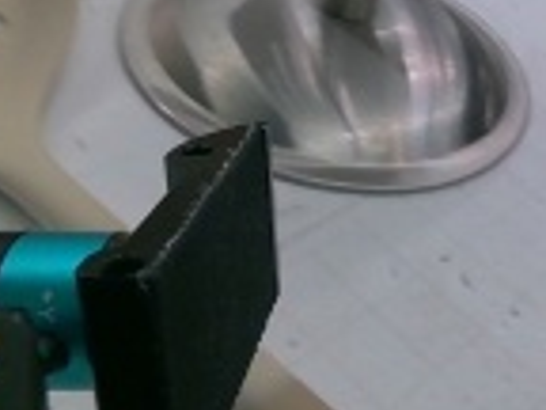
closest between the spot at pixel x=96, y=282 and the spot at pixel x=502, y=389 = the spot at pixel x=96, y=282
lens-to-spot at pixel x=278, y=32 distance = 29 centimeters
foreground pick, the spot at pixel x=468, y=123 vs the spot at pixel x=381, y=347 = the spot at pixel x=381, y=347
